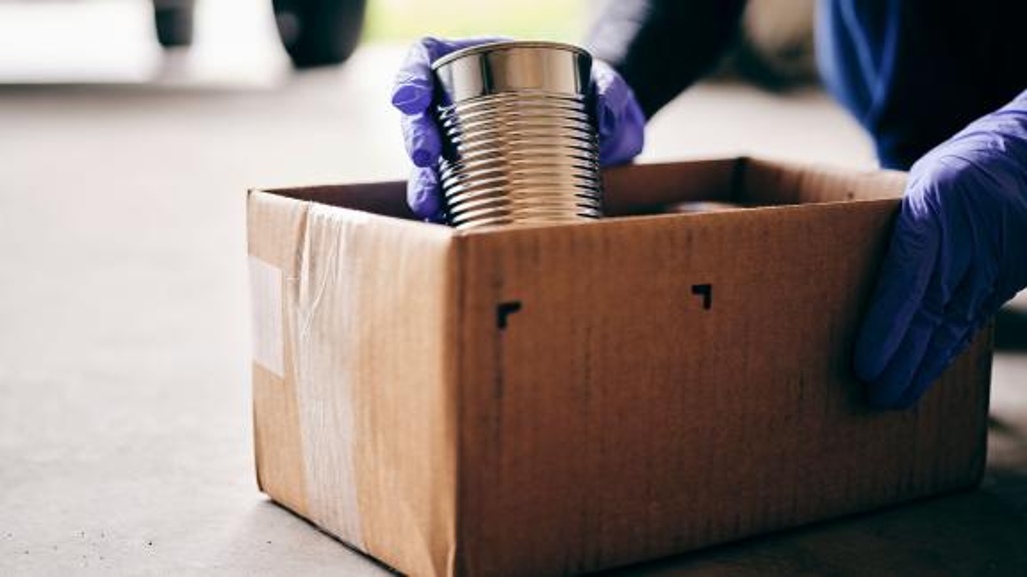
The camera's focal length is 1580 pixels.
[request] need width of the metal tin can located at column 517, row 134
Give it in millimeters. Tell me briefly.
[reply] 70 mm or so.
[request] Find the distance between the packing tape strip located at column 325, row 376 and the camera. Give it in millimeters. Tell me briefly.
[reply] Somewhere near 740 mm.
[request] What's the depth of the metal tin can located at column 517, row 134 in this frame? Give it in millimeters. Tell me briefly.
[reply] About 743 mm.
